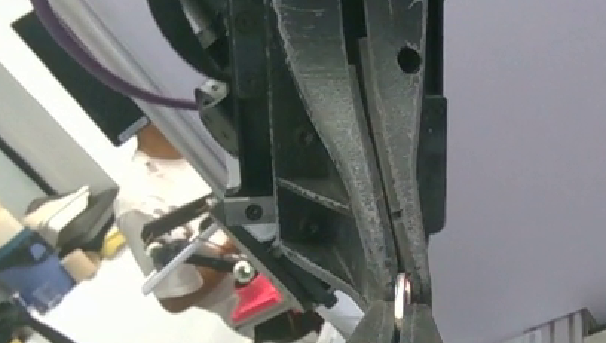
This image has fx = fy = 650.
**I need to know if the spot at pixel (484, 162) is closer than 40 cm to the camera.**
no

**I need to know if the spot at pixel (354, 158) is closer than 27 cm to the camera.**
yes

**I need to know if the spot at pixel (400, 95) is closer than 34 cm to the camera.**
yes

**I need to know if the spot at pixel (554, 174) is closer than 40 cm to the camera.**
no

